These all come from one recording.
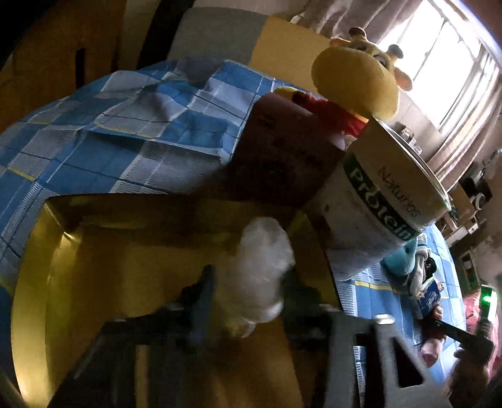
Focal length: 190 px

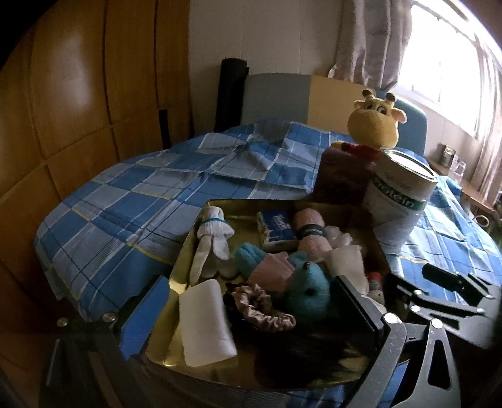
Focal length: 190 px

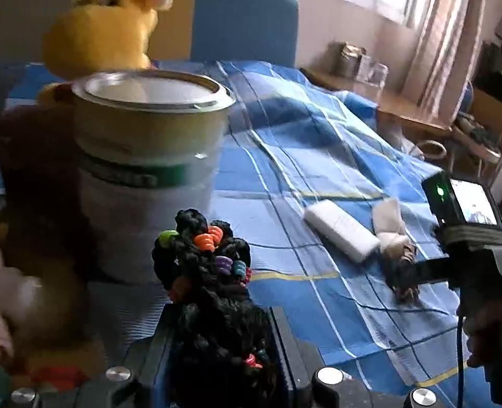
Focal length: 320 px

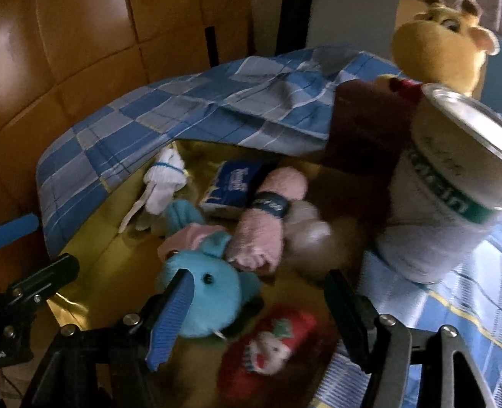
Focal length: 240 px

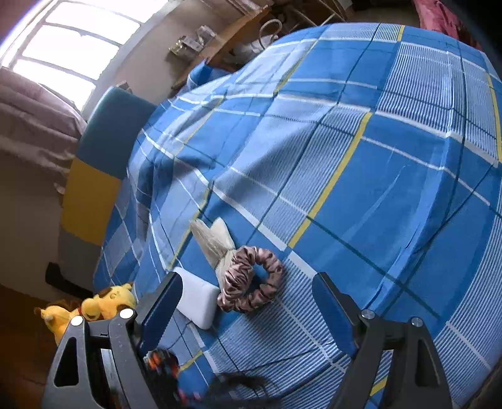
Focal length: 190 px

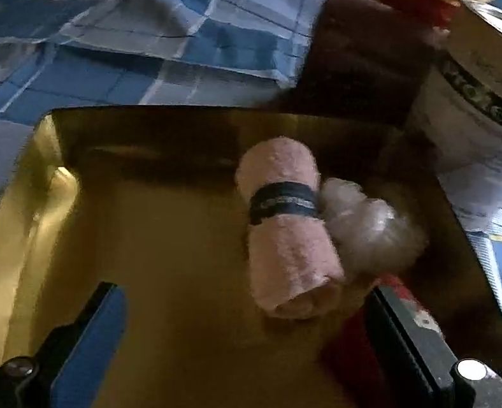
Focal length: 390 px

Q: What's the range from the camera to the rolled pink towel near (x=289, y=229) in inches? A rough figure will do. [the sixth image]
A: around 8 inches
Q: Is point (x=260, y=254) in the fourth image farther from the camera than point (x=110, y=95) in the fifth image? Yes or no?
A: no
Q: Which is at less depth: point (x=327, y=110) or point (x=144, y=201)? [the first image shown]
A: point (x=144, y=201)
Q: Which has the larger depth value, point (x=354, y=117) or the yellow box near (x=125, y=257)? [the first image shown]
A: point (x=354, y=117)
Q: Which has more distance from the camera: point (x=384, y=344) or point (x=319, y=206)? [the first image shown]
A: point (x=319, y=206)
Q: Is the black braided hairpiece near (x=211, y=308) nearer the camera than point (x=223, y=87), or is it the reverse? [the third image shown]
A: the black braided hairpiece near (x=211, y=308)
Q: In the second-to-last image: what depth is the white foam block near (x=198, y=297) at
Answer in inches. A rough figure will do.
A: around 9 inches
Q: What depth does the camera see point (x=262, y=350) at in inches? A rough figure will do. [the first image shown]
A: around 6 inches
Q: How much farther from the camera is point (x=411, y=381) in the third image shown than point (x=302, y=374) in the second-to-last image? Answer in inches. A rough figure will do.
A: 4 inches
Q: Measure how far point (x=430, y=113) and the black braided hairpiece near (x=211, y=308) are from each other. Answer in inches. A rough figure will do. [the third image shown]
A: around 63 inches
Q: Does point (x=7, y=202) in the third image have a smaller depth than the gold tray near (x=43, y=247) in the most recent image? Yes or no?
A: no
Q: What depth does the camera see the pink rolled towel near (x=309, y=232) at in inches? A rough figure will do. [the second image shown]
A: around 11 inches
